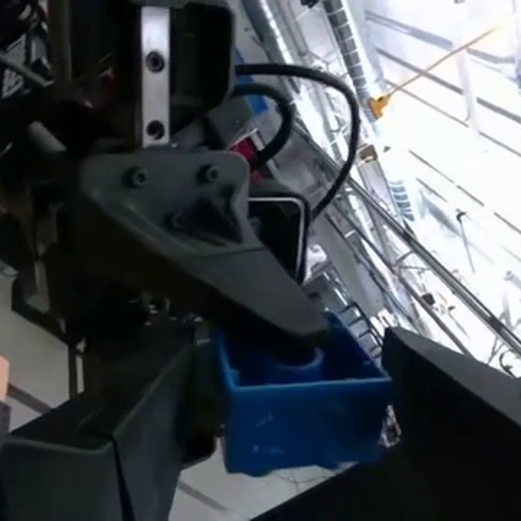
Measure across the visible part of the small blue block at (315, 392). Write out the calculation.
Physical size ≈ 3.0 cm
Edge pixels: (229, 402), (389, 384)
Apparent size = √((389 − 229)² + (402 − 384)²) = 161 px
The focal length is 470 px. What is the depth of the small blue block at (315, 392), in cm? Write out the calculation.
Distance = focal length × physical size ÷ apparent size = 470 × 3.0 ÷ 161 = 8.8 cm
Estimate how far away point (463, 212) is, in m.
3.975
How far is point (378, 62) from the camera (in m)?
3.945
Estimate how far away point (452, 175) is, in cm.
394.8
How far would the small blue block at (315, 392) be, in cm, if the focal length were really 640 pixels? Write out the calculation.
Distance = focal length × physical size ÷ apparent size = 640 × 3.0 ÷ 161 = 11.9 cm
